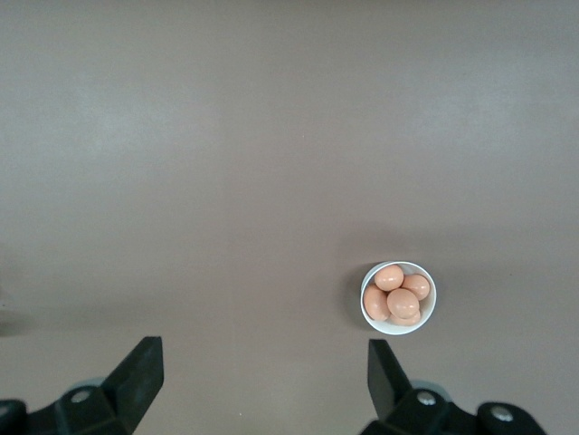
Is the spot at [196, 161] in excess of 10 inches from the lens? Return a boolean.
true

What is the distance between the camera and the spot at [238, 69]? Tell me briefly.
20.4 inches, roughly.

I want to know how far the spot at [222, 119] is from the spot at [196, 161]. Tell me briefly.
Around 3.0 inches, point to point.

